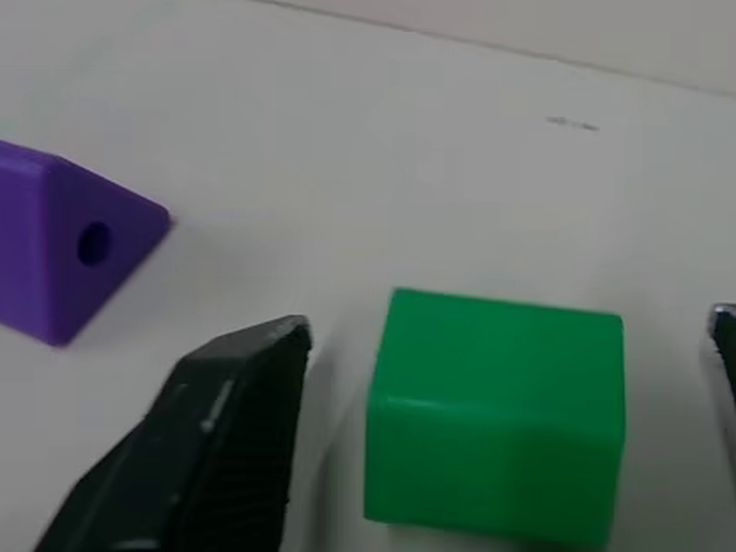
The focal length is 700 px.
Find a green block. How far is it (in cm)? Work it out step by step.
Location: (494, 413)
Edges: (367, 405), (623, 436)
Apparent size = √((623 − 367)² + (436 − 405)²) = 258 px
Real size ≈ 3.0 cm
Distance from the camera = focal length × real size / apparent size = 700 × 3.0 / 258 = 8.1 cm
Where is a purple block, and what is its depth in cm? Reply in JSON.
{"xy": [20, 232], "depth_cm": 11.0}
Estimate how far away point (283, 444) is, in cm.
8.9
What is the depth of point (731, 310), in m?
0.102
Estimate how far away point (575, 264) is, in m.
0.130
